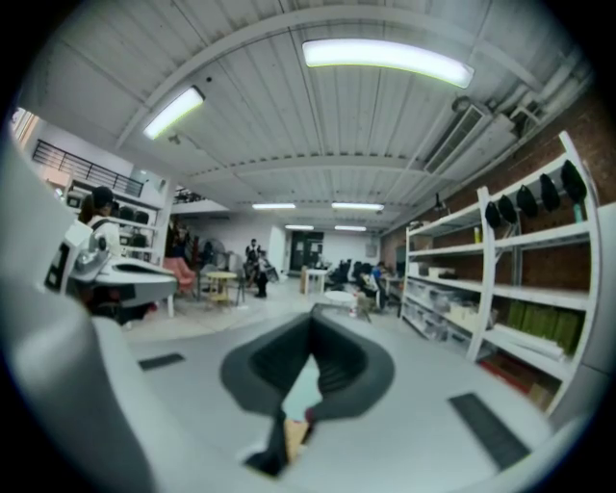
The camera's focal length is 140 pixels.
1. I'd like to know which is nearer the camera: the surface at column 315, row 237 or the surface at column 350, row 149.
the surface at column 350, row 149
2. checking depth order, the surface at column 290, row 249 or the surface at column 275, row 190 nearer the camera?
the surface at column 275, row 190
3. How big is the depth gap between the surface at column 391, row 290 and the surface at column 406, row 314? I need it in m.
approx. 2.20 m
4. Determine the distance from the surface at column 350, row 149 to the surface at column 315, row 237. I need it in m.
approx. 4.36 m
5. What's the distance from my viewpoint to the surface at column 297, row 113? I need it in m.
approx. 1.42 m
6. Using depth, how far is the surface at column 406, row 314 from the surface at column 297, row 113? I need it in m.
approx. 3.84 m
